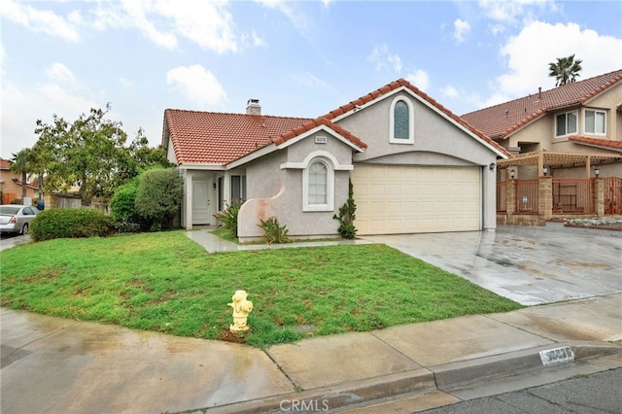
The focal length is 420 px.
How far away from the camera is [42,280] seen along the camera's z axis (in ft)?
29.0

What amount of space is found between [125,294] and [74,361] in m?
2.48

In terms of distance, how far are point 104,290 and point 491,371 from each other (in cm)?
643

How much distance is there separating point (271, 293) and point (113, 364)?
2.75 meters

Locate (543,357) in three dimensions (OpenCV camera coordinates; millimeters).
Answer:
(2819, 1819, 5145)

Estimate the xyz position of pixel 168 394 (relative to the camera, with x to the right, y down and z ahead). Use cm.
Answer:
(-135, 177, 403)

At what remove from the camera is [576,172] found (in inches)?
893

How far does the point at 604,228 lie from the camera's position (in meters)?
15.3

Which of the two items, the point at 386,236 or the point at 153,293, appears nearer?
the point at 153,293

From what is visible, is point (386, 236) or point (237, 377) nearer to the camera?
point (237, 377)

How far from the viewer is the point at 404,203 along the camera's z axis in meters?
15.0

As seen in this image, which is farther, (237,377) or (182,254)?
(182,254)

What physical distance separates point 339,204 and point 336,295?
6.20 meters

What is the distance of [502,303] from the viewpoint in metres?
7.12

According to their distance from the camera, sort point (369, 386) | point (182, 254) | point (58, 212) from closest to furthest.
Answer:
point (369, 386)
point (182, 254)
point (58, 212)

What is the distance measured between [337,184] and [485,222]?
6860 millimetres

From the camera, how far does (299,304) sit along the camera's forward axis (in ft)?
21.3

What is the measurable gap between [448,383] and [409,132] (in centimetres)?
1135

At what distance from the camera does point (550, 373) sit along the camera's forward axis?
193 inches

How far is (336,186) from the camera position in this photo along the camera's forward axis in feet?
42.0

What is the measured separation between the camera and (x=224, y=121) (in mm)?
20984

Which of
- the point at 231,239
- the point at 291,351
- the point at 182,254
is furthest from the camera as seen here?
the point at 231,239

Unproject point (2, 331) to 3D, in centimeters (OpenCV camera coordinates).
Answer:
(-439, 178, 605)
